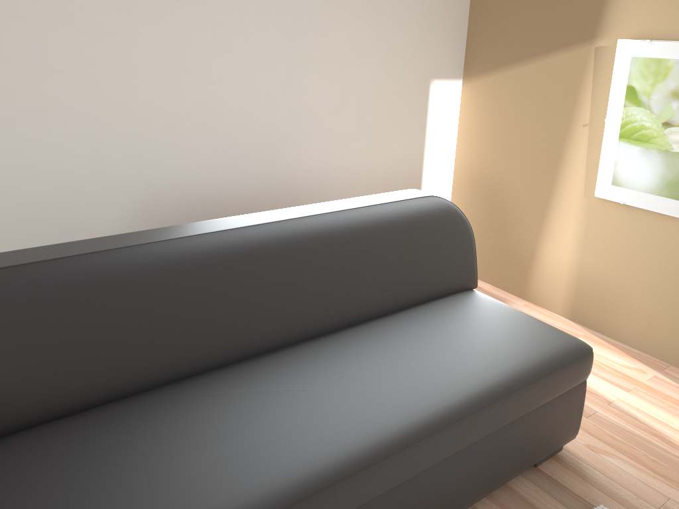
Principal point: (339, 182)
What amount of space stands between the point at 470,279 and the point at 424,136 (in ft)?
4.46

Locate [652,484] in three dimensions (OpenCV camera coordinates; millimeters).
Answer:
(1123, 1084, 2096)

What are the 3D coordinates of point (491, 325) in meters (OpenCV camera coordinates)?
(0.57, 0.54, 2.20)

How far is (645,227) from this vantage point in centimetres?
293

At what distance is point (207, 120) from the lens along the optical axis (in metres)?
2.78

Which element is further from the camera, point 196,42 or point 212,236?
point 196,42

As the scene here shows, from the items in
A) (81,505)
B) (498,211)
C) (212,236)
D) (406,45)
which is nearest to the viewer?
(81,505)

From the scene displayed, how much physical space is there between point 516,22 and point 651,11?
2.53ft

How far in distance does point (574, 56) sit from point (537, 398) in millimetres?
1954

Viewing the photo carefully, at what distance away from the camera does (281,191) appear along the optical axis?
312cm

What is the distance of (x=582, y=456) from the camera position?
2.22 metres

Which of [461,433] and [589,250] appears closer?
[461,433]

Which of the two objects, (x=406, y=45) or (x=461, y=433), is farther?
(x=406, y=45)

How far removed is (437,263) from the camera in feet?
7.96

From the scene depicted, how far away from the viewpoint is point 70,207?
2.49 m

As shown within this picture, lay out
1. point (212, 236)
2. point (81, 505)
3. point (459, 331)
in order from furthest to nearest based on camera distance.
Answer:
1. point (459, 331)
2. point (212, 236)
3. point (81, 505)

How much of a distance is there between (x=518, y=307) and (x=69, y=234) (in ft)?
8.13

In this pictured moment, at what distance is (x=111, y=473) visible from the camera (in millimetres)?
1373

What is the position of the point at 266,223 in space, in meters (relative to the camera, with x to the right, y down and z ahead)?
(-0.26, 0.15, 2.10)

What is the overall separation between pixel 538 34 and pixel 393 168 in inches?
44.5

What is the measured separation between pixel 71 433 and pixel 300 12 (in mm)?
2147

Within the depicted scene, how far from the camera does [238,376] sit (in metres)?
1.79

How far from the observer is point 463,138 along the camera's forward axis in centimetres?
382
